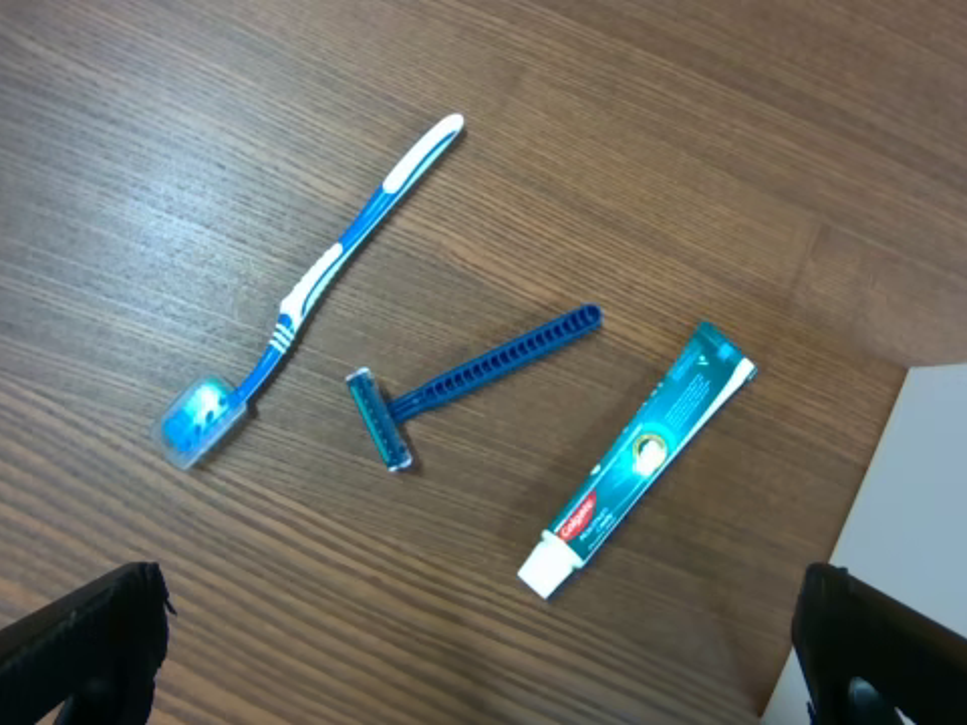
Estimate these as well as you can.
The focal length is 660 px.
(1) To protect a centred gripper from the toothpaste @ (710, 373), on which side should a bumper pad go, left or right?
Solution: right
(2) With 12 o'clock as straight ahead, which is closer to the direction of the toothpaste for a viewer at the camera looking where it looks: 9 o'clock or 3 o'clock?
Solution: 3 o'clock
